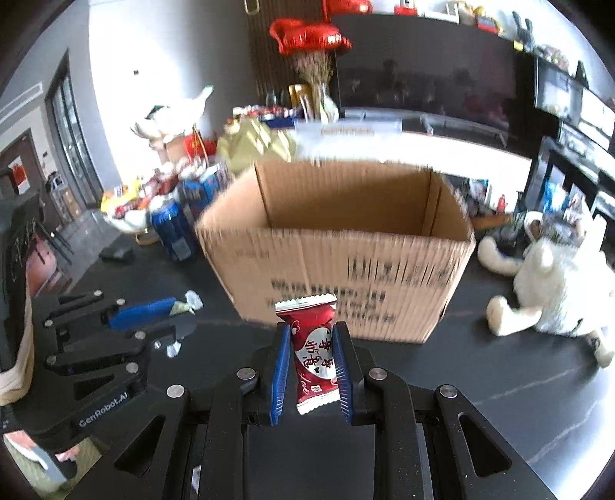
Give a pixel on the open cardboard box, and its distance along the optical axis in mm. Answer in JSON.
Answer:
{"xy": [338, 261], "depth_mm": 178}

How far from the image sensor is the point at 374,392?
0.228 feet

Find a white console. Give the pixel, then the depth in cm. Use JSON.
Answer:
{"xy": [461, 150], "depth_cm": 97.6}

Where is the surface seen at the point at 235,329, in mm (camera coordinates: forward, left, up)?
(289, 98, -84)

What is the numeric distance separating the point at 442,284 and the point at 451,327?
0.12 meters

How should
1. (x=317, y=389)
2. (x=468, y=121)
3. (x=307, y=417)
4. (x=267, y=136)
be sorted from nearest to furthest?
(x=317, y=389)
(x=307, y=417)
(x=267, y=136)
(x=468, y=121)

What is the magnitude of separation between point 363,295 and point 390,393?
14.0cm

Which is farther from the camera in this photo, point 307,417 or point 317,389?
point 307,417

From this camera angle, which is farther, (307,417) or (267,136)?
(267,136)

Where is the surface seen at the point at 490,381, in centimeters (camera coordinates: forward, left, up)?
(19.0, -20.7, -13.5)

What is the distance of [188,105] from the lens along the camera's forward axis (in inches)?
14.75

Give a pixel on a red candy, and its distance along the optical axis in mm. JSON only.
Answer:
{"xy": [313, 353], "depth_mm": 117}

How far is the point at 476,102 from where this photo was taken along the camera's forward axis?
935 millimetres

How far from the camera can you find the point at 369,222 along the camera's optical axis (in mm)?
313

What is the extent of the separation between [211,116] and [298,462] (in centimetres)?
324.4

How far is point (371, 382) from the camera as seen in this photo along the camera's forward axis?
7.1 cm

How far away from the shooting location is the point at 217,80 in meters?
2.19

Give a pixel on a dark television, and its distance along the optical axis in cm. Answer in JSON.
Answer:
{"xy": [423, 77], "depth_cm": 97.1}

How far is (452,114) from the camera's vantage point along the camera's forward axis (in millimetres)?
1070

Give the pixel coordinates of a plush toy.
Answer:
(553, 284)

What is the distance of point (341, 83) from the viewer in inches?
46.08

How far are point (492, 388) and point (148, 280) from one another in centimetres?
56.8
